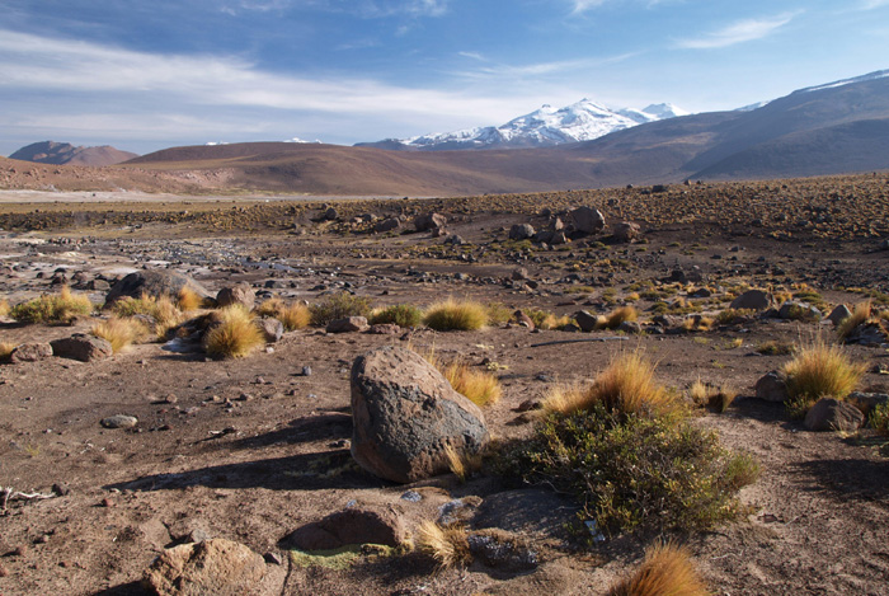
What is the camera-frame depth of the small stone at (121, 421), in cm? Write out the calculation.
Edges: (100, 422), (138, 421)
Real size parallel to the image plane ≈ 39.6 cm
Apparent size = √((138 − 100)² + (422 − 421)²) = 38 px
Focal length ≈ 550 px
Depth = focal length × real size ÷ apparent size = 550 × 39.6 ÷ 38 = 573.2 cm
